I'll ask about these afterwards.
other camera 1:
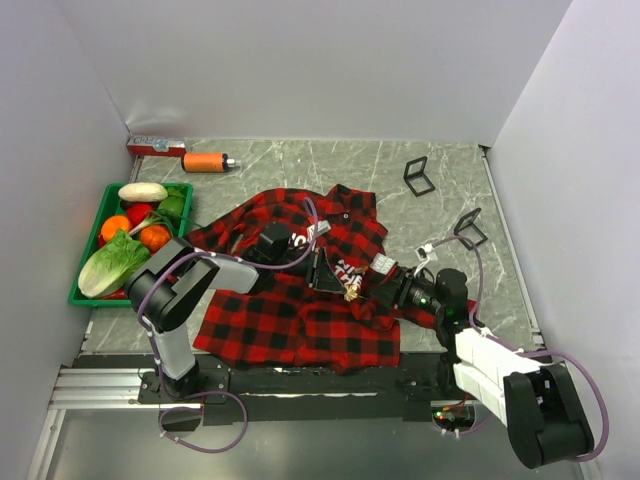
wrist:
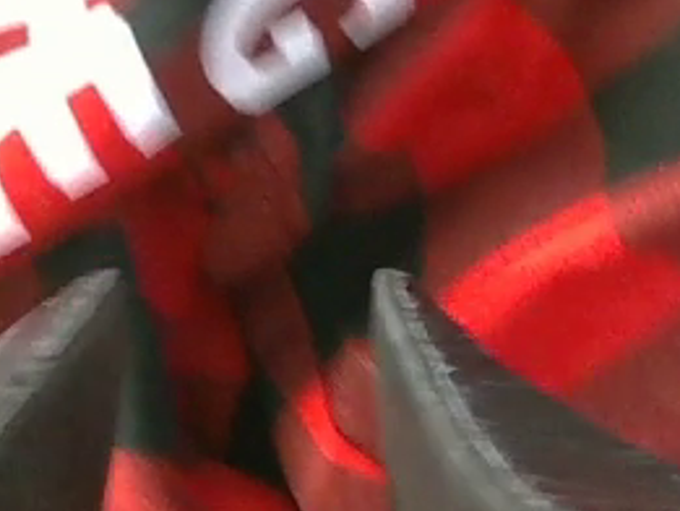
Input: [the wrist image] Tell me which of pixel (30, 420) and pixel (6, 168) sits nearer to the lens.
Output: Pixel (30, 420) is closest.
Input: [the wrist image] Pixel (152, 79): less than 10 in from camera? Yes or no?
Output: yes
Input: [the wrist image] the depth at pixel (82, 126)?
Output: Approximately 6.3 in.
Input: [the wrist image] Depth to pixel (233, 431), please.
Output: 8.3 in, roughly.
